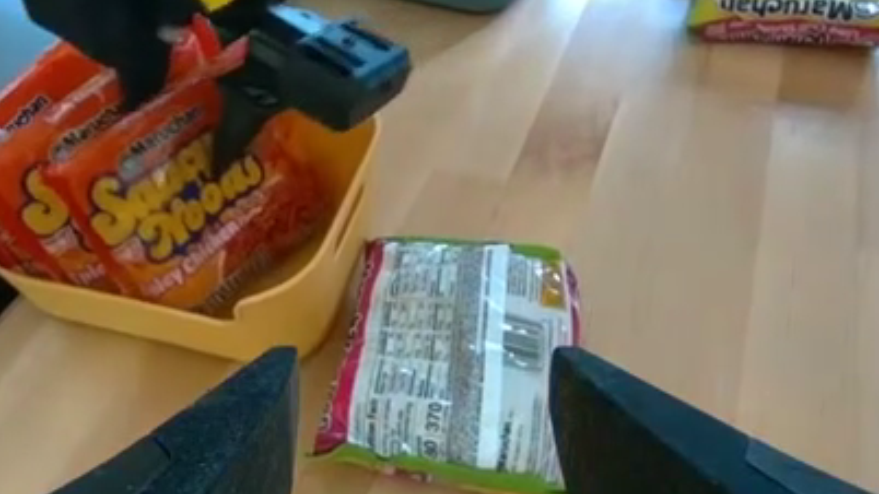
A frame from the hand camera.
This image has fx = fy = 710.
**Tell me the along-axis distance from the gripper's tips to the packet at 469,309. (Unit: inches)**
8.2 inches.

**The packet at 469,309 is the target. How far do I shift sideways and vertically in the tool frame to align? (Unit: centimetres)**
4.2 centimetres right and 8.5 centimetres down.

